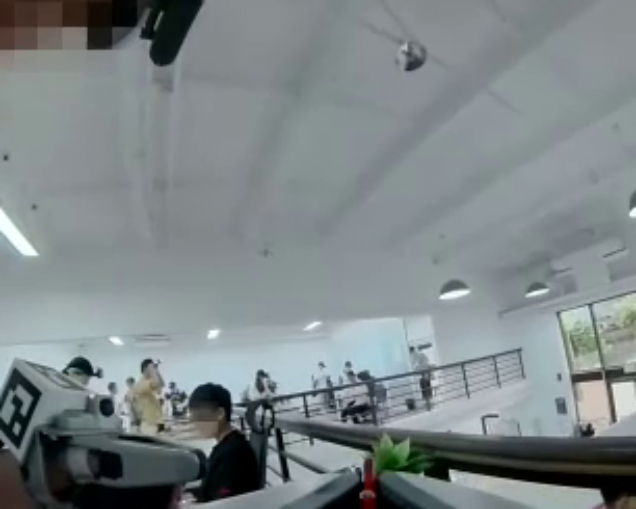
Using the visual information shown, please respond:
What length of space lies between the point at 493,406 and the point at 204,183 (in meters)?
6.925

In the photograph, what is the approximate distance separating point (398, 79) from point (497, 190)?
2.844 metres

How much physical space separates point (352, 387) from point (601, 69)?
20.842ft

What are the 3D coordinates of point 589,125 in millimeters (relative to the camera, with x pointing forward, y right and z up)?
(3258, 3473, 1942)

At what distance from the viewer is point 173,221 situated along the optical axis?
4.734 meters

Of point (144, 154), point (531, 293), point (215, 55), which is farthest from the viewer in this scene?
point (531, 293)

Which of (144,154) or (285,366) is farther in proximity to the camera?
(285,366)

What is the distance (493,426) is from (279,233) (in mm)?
6097

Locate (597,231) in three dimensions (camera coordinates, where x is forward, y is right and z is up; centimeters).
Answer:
(533.1, 598.6, 81.0)

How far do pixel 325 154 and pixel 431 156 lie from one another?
1.417m

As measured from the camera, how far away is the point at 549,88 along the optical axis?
2.915m

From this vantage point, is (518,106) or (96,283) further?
(96,283)

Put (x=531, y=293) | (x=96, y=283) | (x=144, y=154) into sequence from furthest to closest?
(x=531, y=293)
(x=96, y=283)
(x=144, y=154)

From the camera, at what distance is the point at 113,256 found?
5.012 m

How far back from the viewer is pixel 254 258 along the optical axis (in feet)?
18.316

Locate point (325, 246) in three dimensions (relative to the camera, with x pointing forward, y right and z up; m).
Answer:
(5.965, 0.131, 0.160)

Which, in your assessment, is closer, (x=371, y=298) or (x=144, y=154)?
(x=144, y=154)

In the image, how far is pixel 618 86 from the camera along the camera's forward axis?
264.0 centimetres

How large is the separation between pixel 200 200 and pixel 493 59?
390.1 cm

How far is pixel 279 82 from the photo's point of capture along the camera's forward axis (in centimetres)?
294.5

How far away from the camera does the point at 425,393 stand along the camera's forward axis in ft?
18.761

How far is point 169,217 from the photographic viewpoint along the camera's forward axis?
4383 millimetres

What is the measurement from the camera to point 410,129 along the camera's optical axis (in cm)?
365.8
